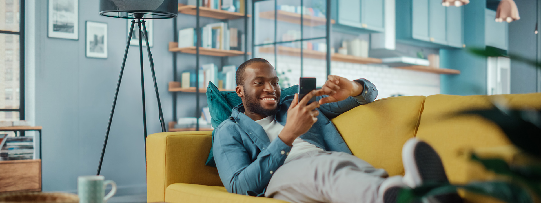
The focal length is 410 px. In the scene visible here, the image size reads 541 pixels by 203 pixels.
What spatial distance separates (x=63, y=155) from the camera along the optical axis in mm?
3600

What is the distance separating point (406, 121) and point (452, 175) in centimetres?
26

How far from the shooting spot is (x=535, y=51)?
21.8 ft

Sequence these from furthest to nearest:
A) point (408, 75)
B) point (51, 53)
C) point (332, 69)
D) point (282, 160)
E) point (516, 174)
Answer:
point (408, 75), point (332, 69), point (51, 53), point (282, 160), point (516, 174)

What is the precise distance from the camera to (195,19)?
14.7 feet

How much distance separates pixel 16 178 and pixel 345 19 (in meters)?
3.87

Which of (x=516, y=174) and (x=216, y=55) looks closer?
(x=516, y=174)

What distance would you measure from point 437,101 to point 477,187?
1269 mm

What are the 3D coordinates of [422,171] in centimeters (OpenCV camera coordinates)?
(31, 14, 83)

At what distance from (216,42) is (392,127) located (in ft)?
9.92

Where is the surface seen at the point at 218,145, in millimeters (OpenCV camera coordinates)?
(-198, 168, 1570)

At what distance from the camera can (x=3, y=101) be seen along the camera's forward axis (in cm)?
338

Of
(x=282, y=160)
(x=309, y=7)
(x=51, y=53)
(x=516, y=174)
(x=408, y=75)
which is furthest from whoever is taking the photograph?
(x=408, y=75)

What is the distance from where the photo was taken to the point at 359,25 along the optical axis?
5.35 m

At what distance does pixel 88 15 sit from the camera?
371cm

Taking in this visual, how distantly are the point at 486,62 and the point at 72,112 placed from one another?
19.6ft

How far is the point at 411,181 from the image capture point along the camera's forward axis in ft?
2.84

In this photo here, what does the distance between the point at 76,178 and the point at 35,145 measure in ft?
1.58

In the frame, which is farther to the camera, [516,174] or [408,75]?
[408,75]

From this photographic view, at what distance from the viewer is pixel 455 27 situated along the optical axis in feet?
22.2

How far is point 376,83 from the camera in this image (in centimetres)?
612

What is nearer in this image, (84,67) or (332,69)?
(84,67)

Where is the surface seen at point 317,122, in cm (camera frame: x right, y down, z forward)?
(21, 9, 179)
